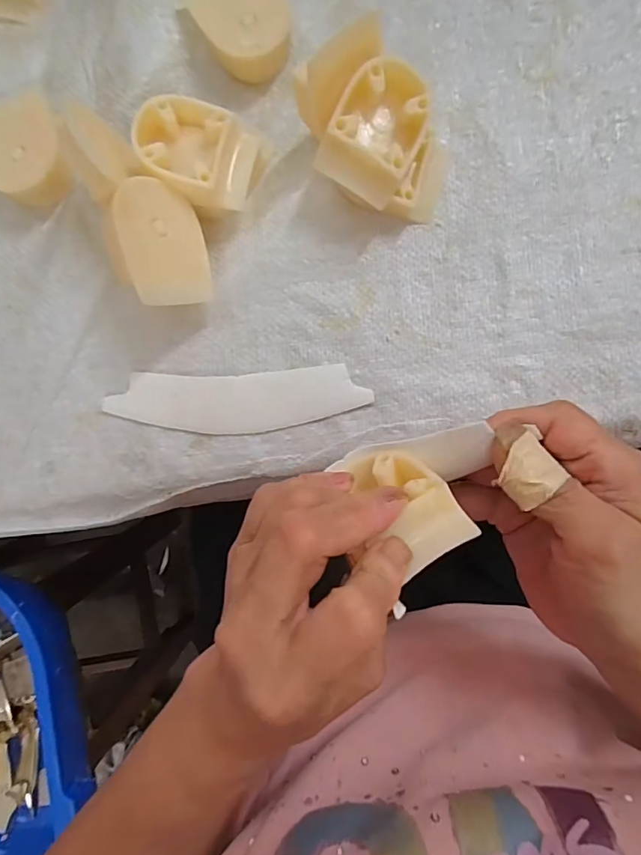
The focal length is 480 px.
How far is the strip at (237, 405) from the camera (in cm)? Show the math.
Endpoints: (102, 408), (374, 396)
Physical size ≈ 16.3 cm
Apparent size = sqrt((374 - 102)^2 + (408 - 396)^2) = 272 px
Distance from the camera = focal length * physical size / apparent size = 480 * 16.3 / 272 = 28.8 cm
